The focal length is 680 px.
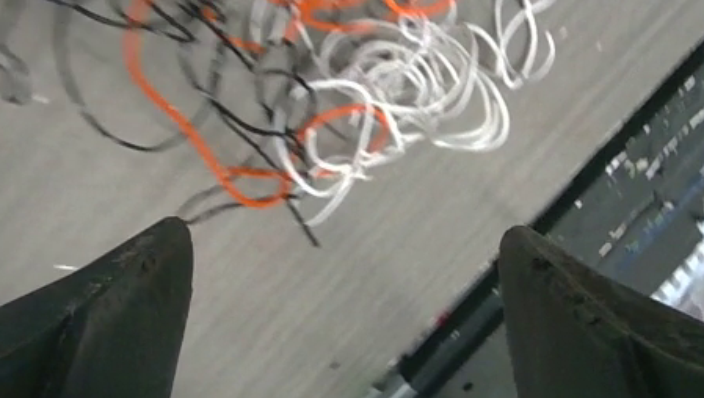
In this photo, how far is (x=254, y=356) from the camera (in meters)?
0.321

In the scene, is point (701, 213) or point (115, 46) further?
point (701, 213)

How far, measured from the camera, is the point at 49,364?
0.271 feet

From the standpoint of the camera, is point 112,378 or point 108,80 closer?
point 112,378

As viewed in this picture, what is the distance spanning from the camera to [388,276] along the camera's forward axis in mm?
329

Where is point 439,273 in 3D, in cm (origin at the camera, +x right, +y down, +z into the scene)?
(4.4, 3.7, 34.1)

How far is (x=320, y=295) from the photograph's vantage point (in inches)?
12.57

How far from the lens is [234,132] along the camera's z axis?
26.4 cm

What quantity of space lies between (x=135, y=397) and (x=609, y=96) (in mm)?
281

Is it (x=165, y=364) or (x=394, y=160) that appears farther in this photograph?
(x=394, y=160)

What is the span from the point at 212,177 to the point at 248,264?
46 mm

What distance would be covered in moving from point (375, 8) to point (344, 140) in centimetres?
5.6

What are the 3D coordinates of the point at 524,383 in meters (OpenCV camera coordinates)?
(0.032, 0.034, 0.129)

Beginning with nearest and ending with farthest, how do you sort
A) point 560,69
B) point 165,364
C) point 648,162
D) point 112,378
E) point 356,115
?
point 112,378 < point 165,364 < point 356,115 < point 560,69 < point 648,162

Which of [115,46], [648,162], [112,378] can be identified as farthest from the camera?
[648,162]

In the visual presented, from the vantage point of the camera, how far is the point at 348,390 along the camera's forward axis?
356 millimetres

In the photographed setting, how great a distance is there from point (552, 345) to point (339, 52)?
0.178 meters

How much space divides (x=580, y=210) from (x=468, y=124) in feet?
0.314

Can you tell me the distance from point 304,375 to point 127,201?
132 mm

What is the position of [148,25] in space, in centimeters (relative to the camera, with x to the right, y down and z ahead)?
(-7.1, -6.1, 23.3)

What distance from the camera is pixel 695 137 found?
1.200 ft

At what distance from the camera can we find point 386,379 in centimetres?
36.5

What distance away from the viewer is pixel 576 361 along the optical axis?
100 mm
